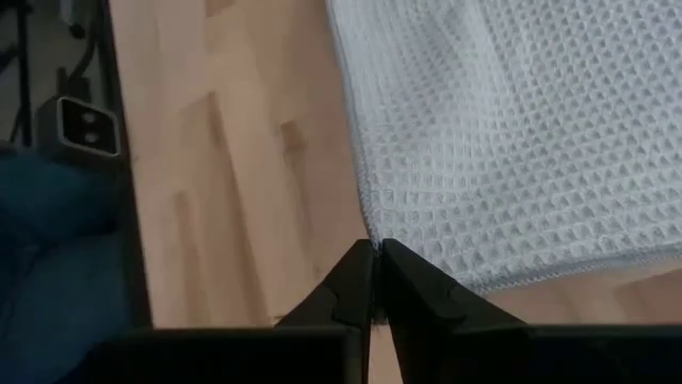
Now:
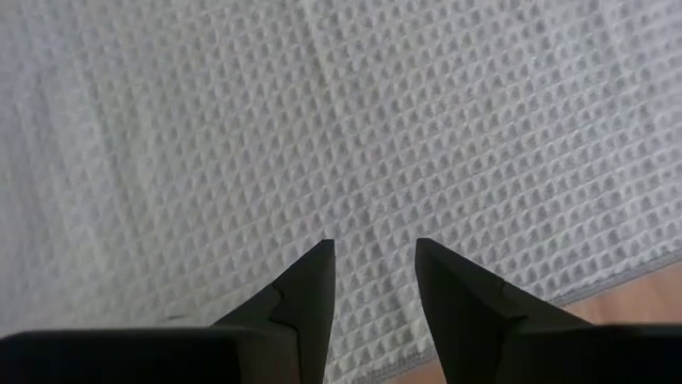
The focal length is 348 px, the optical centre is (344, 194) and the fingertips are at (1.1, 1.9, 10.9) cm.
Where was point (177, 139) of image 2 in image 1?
[548, 46]
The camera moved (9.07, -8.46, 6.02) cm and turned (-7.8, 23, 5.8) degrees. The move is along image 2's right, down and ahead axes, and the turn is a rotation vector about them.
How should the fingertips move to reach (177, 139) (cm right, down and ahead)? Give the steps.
In image 1: (548, 46)
Lens distortion: small
Corrected for the turn = (548, 46) rotated by (7.8, -23, -5.8) degrees = (380, -2)
Shift in x = 380 - 177 = 203 px
Pixels from centre = 380 - 344 = 36 px
Depth = (focal length * move right - pixels from centre * move ahead) / shift = (348 * 9.07 - 36 * 6.02) / 203 = (3156.36 - 216.72) / 203 = 2939.64 / 203 = 14.5 cm
Right of the camera = (x - centre x) * depth / focal length = (177 - 344) * 14.5 / 348 = -7.0 cm
Down from the camera = (y - centre y) * depth / focal length = (139 - 194) * 14.5 / 348 = -2.3 cm
From the fingertips = (right, down, depth) - fingertips = (-7.0, -2.3, 14.5) - (1.1, 1.9, 10.9) = (-8.1, -4.2, 3.6) cm
Between the fingers? no
